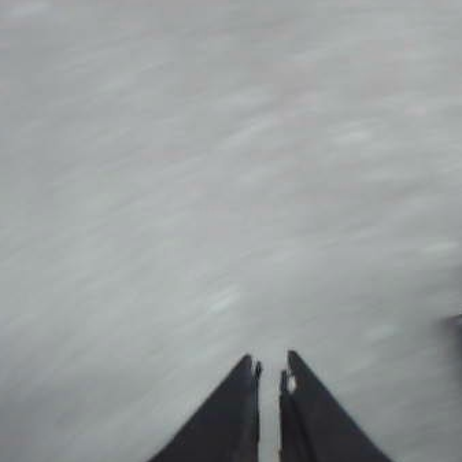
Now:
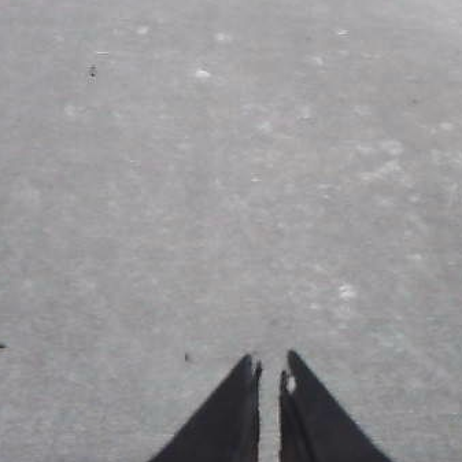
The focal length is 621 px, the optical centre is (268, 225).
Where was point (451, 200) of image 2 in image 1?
[323, 157]
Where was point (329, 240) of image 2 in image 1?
[201, 229]
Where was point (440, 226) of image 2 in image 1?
[312, 193]
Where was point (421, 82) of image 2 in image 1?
out of view
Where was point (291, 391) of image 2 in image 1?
on the gripper
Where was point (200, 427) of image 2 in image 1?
on the gripper
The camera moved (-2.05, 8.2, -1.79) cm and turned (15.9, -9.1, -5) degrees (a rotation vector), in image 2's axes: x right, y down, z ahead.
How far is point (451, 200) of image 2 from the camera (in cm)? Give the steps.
Match in image 1: (323, 157)
Lens distortion: small
With the camera's turn undone = (323, 157) rotated by (-15.9, 9.1, 5) degrees = (425, 341)
Parallax in y = 341 − 200 = 141 px
Pixels from centre = 341 − 225 = 116 px
Depth = (focal length × move down − pixels from centre × move ahead) ÷ parallax = (621 × 8.2 − 116 × (-1.79)) ÷ 141 = (5092.2 − (-207.64)) ÷ 141 = 5299.84 ÷ 141 = 37.6 cm
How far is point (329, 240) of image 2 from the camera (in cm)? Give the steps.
Match in image 1: (201, 229)
Lens distortion: small
With the camera's turn undone = (201, 229) rotated by (-15.9, 9.1, 5) degrees = (292, 404)
Parallax in y = 404 − 240 = 164 px
Pixels from centre = 404 − 225 = 179 px
Depth = (focal length × move down − pixels from centre × move ahead) ÷ parallax = (621 × 8.2 − 179 × (-1.79)) ÷ 164 = (5092.2 − (-320.41)) ÷ 164 = 5412.61 ÷ 164 = 33.0 cm
